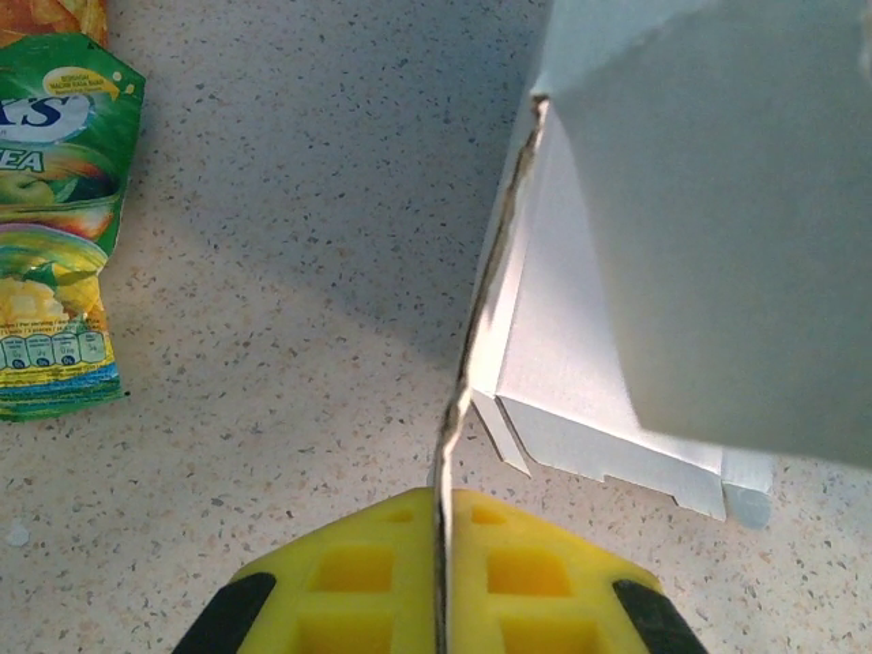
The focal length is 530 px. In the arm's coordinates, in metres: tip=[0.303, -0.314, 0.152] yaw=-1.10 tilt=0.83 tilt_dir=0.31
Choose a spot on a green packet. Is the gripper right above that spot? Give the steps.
Green packet: at (71, 101)
Where the gripper would land: (389, 519)
Offset right in the image ≈ -0.145 m
Offset up in the image ≈ 0.168 m
Image right, in the arm's axes = (cos(yaw), sin(yaw)) = (cos(-1.10), sin(-1.10)) = (0.454, -0.891)
Image up, in the arm's axes = (-sin(yaw), cos(yaw)) = (0.891, 0.454)
Move = offset right × image right + offset up × image up = -0.145 × (0.454, -0.891) + 0.168 × (0.891, 0.454) = (0.084, 0.205) m
Target = tip + move = (0.303, -0.314) + (0.084, 0.205) = (0.387, -0.109) m
Distance to move = √(0.084² + 0.205²) = 0.222 m
Lined up (within 0.02 m)? 0.222 ≥ 0.02, so no
